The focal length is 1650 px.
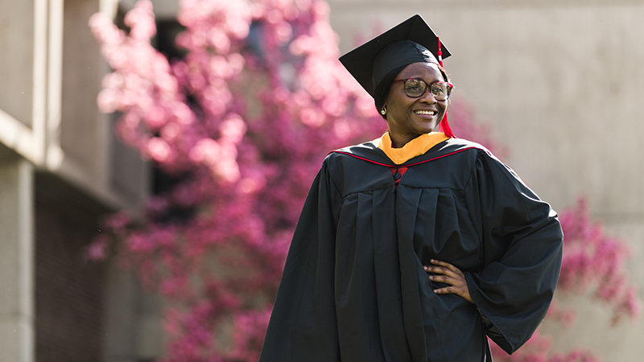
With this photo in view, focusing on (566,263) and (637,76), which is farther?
(637,76)

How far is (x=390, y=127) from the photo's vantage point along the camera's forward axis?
5672mm

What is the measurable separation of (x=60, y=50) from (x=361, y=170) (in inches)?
446

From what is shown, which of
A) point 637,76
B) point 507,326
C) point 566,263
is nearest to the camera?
point 507,326

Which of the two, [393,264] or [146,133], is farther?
[146,133]

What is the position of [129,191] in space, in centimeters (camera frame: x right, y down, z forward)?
(-230, 12, 1962)

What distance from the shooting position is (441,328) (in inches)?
196

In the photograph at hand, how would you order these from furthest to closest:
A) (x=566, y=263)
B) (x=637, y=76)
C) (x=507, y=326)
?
(x=637, y=76) > (x=566, y=263) > (x=507, y=326)

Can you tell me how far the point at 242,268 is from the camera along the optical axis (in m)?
16.1

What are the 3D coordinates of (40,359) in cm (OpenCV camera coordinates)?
(-289, 184, 1687)

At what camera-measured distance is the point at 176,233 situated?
1612 centimetres

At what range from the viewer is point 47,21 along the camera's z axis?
15383mm

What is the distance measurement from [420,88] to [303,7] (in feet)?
37.0

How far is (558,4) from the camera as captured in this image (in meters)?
18.4

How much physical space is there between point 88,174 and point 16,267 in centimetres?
308

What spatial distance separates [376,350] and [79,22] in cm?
1325

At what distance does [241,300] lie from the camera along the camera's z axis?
15.9 meters

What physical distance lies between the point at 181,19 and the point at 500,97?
13.5ft

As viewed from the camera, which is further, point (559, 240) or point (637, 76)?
point (637, 76)

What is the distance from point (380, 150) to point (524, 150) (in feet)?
42.1

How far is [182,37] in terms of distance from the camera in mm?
16172

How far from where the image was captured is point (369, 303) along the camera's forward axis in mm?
5180

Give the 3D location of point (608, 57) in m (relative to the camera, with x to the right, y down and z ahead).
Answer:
(3.16, -1.36, 18.14)
